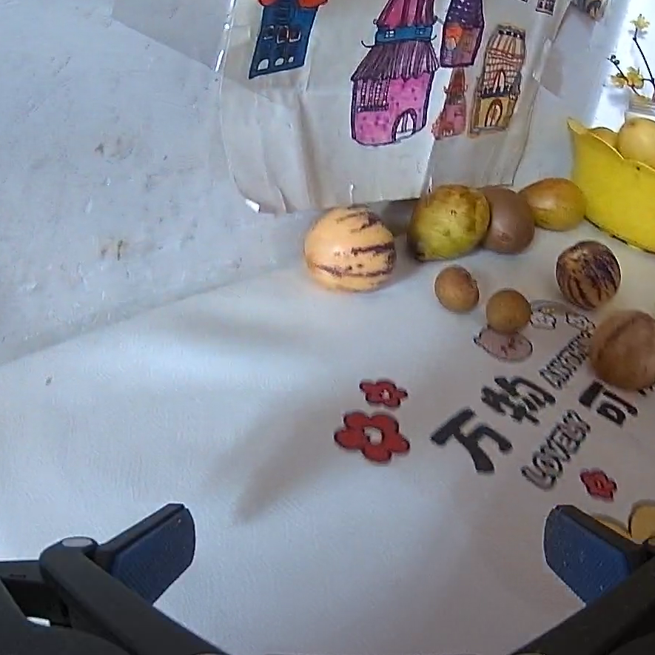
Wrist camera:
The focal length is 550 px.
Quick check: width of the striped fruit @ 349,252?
Around 5.1 cm.

